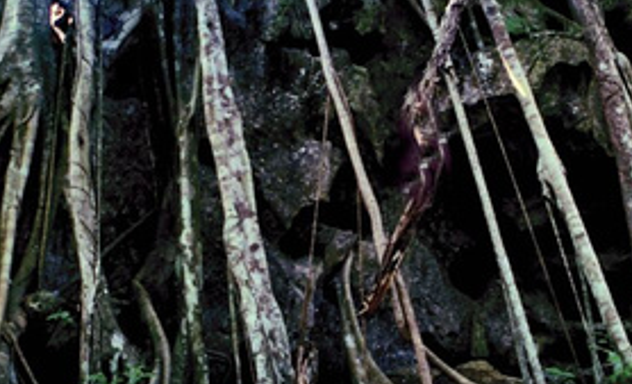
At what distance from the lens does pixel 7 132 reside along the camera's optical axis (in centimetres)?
401

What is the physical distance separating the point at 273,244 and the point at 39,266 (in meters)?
1.53

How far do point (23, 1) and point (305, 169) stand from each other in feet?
7.14

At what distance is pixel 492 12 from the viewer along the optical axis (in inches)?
186

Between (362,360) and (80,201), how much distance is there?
5.56 feet

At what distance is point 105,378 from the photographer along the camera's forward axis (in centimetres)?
349

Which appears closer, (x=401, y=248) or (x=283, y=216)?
(x=401, y=248)

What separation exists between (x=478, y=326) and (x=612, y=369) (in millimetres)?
1064

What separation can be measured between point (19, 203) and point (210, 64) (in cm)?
133

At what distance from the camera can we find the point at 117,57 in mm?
4747

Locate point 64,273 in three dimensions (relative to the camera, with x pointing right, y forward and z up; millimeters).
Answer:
(-1479, 4140, -489)

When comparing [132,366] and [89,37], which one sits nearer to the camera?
[132,366]

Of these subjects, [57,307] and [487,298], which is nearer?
[57,307]

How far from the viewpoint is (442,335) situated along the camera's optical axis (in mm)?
4935

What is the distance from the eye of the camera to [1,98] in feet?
13.1

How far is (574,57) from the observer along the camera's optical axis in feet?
17.2

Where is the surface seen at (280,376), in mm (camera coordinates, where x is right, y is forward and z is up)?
(-174, 3348, -814)

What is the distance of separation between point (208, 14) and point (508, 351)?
2.81 meters

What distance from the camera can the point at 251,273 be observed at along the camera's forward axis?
3499 millimetres

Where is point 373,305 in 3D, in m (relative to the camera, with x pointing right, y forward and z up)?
(0.21, 2.95, -0.43)

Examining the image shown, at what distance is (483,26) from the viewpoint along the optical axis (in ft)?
17.3

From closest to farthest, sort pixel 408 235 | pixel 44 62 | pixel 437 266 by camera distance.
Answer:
pixel 408 235 → pixel 44 62 → pixel 437 266

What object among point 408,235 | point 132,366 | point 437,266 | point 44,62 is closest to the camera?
point 408,235
